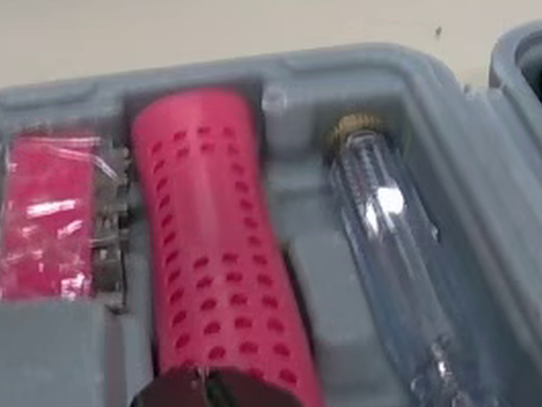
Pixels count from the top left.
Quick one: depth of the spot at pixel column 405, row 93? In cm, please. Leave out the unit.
15.7

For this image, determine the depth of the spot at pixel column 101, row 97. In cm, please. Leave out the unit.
15.7

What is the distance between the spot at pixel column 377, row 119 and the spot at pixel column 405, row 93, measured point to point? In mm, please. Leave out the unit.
7

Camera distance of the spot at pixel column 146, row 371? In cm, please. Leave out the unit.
11.4

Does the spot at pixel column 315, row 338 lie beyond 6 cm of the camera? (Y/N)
Y

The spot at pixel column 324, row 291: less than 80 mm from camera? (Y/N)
N

